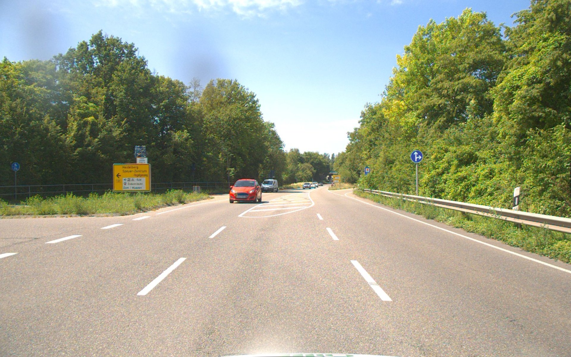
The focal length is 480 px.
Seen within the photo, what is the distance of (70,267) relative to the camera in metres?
8.00

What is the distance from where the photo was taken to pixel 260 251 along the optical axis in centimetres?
977

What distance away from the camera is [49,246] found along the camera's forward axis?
10.5 meters

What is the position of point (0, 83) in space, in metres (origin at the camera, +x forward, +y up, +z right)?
(34.48, 6.28, -20.83)

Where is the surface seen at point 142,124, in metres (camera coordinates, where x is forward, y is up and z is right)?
(47.71, 4.85, -14.63)

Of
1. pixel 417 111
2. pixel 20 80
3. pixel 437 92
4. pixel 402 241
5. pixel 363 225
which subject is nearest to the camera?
pixel 402 241

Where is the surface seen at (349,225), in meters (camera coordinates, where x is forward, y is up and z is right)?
(15.62, -1.54, 1.92)

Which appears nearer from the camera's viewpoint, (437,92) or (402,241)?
(402,241)

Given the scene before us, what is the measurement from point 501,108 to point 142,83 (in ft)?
118

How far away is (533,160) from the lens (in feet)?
48.6

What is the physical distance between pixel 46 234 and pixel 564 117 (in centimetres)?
1671

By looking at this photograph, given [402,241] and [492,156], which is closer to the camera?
[402,241]

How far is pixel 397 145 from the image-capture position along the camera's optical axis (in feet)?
136

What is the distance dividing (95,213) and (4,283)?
41.4 ft

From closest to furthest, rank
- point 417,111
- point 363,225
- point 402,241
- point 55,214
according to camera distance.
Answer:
1. point 402,241
2. point 363,225
3. point 55,214
4. point 417,111

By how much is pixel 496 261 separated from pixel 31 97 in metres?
38.2

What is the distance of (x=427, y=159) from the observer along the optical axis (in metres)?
26.0

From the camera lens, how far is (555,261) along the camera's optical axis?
8.99 meters

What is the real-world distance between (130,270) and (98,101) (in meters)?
40.1

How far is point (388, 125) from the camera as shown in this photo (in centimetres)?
4514

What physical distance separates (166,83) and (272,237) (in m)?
47.8

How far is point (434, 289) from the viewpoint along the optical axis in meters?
6.69

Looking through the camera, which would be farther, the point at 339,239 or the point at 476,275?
the point at 339,239
